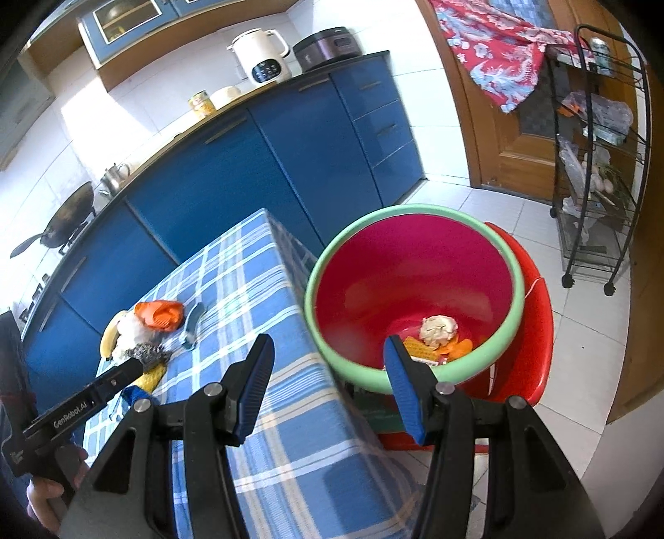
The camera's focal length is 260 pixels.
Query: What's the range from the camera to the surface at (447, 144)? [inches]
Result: 42.1
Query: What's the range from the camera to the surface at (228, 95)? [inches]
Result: 31.0
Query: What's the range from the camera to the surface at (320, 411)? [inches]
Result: 6.8
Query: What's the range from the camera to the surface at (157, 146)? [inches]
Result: 34.5
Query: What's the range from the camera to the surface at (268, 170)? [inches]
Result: 31.0
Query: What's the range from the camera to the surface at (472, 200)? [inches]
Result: 42.4
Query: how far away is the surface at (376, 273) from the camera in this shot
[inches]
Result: 15.0
